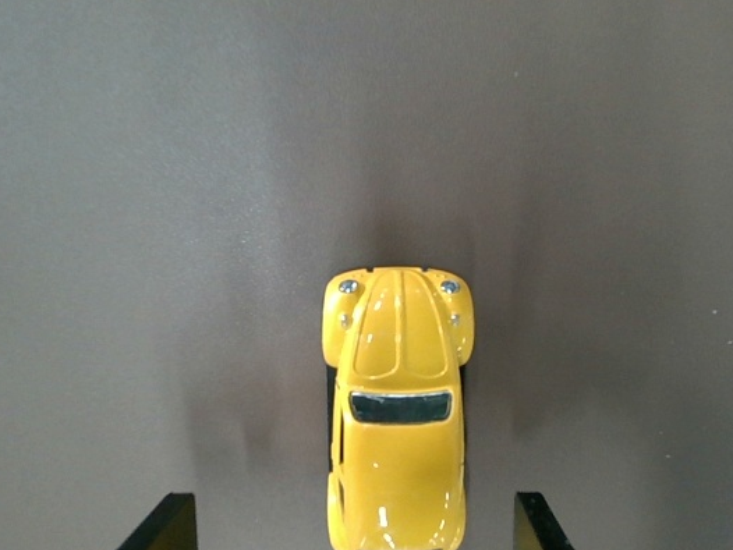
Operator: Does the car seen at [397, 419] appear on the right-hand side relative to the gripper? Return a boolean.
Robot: true
